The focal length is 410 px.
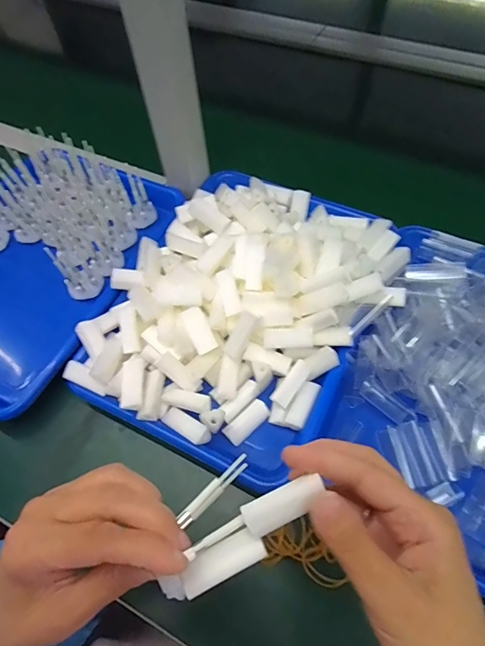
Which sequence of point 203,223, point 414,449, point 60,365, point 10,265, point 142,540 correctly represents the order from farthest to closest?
1. point 10,265
2. point 203,223
3. point 60,365
4. point 414,449
5. point 142,540

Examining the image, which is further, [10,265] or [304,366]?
[10,265]

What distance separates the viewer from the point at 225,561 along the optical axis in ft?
0.709

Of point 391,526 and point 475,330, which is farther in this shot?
point 475,330

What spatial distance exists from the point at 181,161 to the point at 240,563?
444 millimetres

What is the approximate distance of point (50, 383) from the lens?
1.339 ft

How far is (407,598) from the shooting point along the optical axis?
183mm

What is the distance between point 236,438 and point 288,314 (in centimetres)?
12.6

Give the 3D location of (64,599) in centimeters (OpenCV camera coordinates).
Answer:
(-9.1, 14.1, 21.0)

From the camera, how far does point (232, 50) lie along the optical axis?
2.680 feet

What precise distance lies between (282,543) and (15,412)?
0.270m

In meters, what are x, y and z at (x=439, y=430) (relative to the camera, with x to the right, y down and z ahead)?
(0.175, 0.095, 0.365)

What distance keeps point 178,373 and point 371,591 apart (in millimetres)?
240

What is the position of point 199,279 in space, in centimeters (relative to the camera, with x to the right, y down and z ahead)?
(-4.2, -4.2, 40.2)

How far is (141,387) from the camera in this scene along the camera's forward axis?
382 millimetres

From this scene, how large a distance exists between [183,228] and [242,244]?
3.81 inches

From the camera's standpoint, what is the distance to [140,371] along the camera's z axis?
38.8cm

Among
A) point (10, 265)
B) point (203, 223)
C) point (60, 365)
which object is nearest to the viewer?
point (60, 365)

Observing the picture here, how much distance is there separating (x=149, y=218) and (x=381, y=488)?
0.424m

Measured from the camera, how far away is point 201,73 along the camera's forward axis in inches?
32.95

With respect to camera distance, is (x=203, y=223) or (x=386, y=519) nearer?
(x=386, y=519)

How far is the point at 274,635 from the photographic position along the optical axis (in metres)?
0.323

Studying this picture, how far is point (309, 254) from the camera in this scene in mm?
417
